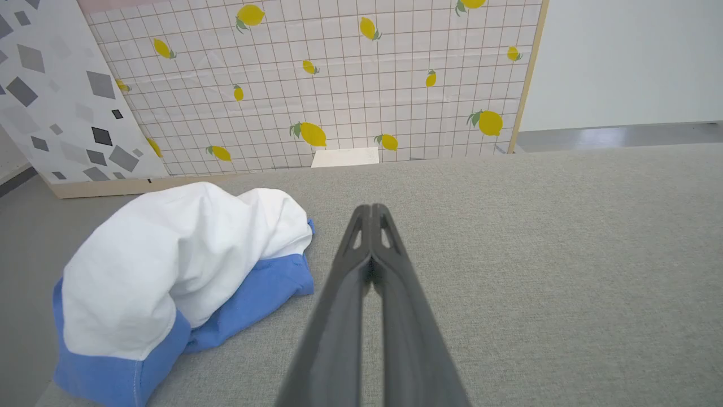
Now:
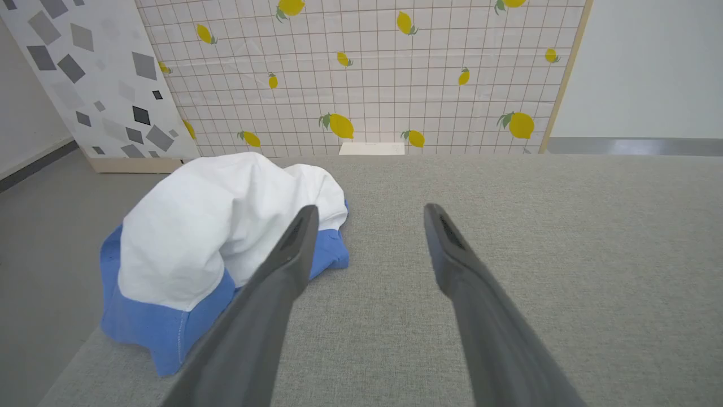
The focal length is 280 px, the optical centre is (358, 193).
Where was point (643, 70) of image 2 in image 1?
[601, 61]
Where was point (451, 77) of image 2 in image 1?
[419, 79]
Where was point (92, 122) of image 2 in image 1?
[49, 147]
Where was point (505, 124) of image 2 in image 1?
[474, 123]
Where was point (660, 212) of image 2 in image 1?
[620, 208]
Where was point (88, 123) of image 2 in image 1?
[45, 148]
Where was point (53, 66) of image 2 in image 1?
[2, 91]
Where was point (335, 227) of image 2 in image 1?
[299, 251]
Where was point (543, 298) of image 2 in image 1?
[509, 309]
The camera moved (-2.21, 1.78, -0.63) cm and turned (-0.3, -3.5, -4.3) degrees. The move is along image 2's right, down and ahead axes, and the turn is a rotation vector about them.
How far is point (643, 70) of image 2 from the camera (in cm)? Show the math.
Same point in image 1: (601, 61)
Lens distortion: too large to triangulate
Estimated depth ≈ 93.0 cm
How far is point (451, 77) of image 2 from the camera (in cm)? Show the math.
Same point in image 1: (419, 79)
Lens distortion: small
With the camera's turn undone = (419, 79) rotated by (0.3, 3.5, 4.3) degrees = (446, 81)
Shift in x = 446 - 451 = -5 px, too small to triangulate
Estimated depth ≈ 84.8 cm
